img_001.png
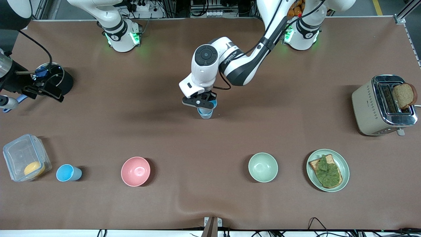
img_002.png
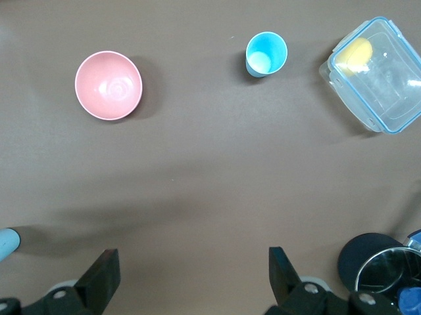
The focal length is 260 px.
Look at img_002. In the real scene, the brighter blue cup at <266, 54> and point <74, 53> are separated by 41.4cm, point to point.
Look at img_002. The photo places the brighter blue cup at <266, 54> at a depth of 53.7cm.
